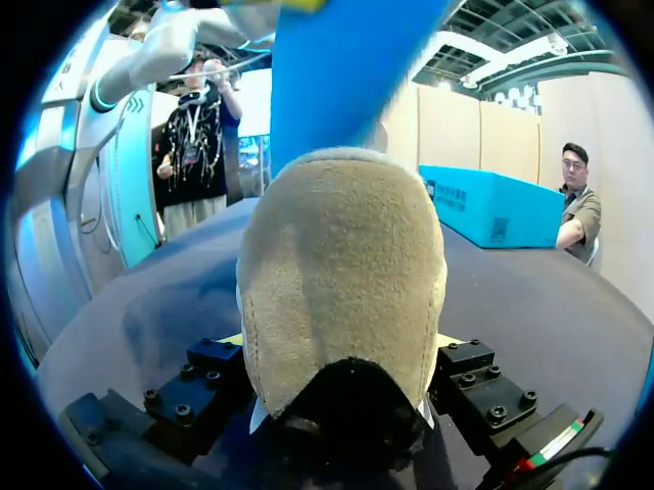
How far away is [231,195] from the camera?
202.6 centimetres

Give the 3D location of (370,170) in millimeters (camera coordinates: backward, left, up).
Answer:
(-65, -9, 25)

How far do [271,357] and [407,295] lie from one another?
4.8cm

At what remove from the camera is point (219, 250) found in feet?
1.058

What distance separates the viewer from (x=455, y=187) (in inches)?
16.55

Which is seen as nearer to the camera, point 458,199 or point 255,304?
point 255,304

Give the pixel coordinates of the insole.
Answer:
(347, 61)

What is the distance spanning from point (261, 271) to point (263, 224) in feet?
0.051

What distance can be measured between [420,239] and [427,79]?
3.529 meters

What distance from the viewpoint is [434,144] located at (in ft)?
6.354

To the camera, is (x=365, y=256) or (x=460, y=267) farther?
(x=460, y=267)

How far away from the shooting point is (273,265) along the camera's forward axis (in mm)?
66

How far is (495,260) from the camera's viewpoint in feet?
0.947

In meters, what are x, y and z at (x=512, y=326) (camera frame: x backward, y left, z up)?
(-0.153, -0.169, -0.074)

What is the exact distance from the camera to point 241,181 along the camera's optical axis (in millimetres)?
2003

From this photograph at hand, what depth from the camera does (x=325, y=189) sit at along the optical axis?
2.51 inches

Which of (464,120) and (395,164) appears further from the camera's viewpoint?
(464,120)

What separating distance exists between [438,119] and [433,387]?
2.496 metres
